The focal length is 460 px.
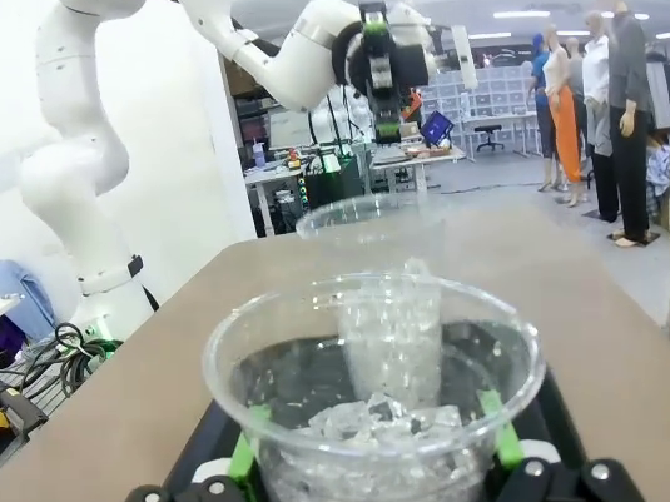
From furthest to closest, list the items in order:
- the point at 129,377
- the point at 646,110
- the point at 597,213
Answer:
the point at 597,213
the point at 646,110
the point at 129,377

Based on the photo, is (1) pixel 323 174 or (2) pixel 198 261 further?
(1) pixel 323 174

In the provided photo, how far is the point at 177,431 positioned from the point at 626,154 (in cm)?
310.3

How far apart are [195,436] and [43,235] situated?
218.3cm

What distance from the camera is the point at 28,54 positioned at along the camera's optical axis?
1696mm

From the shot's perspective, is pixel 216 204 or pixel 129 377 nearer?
pixel 129 377

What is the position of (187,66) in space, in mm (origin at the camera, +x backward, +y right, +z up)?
(-1667, -587, 741)

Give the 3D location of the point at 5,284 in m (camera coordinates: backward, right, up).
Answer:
(-1.929, -1.702, -0.153)

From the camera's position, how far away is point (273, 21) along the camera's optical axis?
4920mm

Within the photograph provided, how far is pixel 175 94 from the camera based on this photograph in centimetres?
170.1

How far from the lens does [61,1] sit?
1.759ft

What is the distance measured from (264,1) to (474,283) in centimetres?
485.1

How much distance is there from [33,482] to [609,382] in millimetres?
442

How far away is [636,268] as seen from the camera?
2326 mm

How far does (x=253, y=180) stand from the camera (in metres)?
2.870

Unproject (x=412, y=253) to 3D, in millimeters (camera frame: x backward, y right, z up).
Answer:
(-257, 44, -1)

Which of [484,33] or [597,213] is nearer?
[597,213]

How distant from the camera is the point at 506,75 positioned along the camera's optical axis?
4.968m

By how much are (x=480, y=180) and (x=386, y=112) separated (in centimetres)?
436.6

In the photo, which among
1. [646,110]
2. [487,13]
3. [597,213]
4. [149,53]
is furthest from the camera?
[487,13]

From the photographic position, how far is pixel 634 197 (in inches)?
101.99

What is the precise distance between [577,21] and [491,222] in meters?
5.610

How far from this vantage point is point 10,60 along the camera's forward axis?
1.709 m
